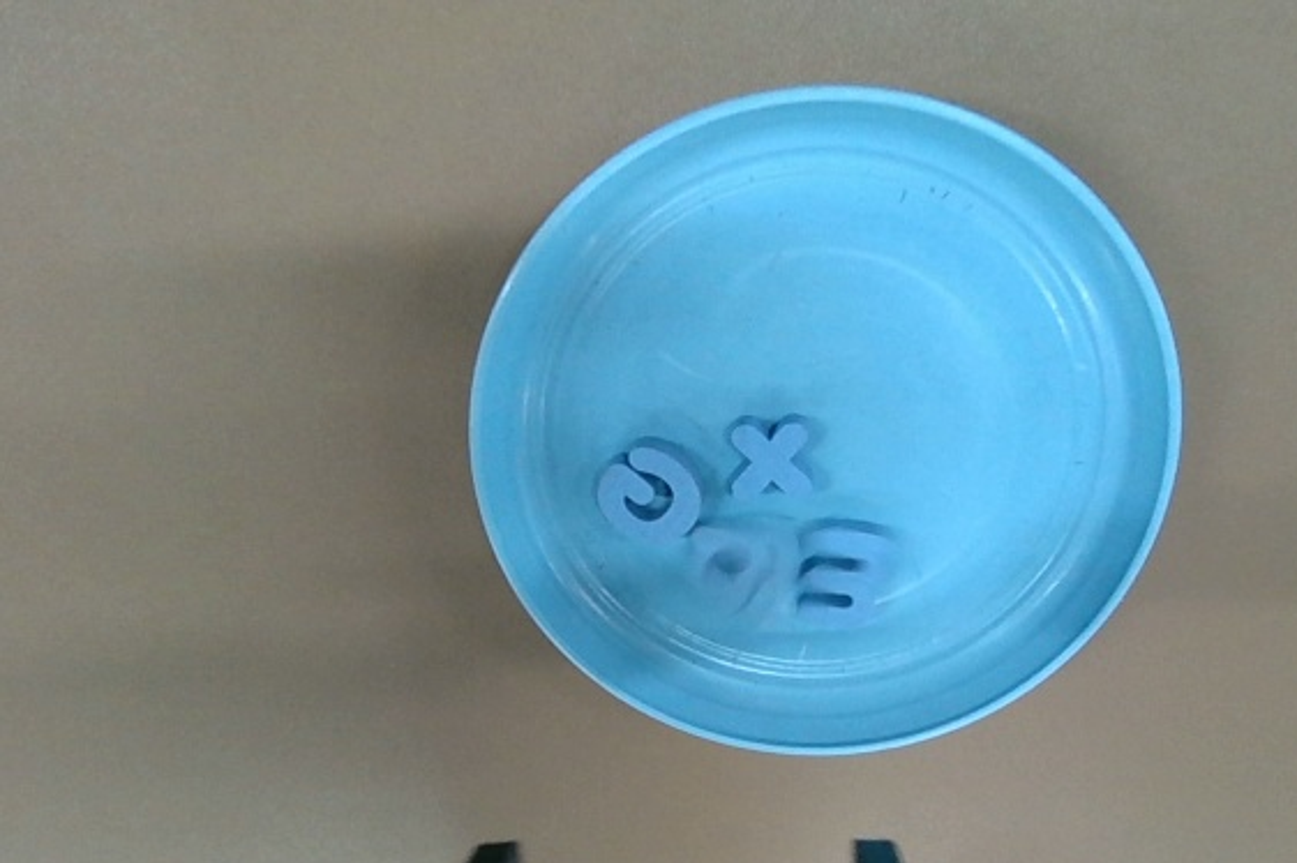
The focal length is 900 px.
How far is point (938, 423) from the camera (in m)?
0.261
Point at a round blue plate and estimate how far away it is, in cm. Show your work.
Pixel: (1039, 278)
Edges: (579, 667), (1072, 174)
Size in pixels = sqrt((1072 - 579)**2 + (667 - 174)**2) = 697 px
Real size ~ 19.4 cm
Distance = focal length * real size / size in pixels = 900 * 19.4 / 697 = 25.1 cm
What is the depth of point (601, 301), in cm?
24.6
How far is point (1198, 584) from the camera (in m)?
0.286
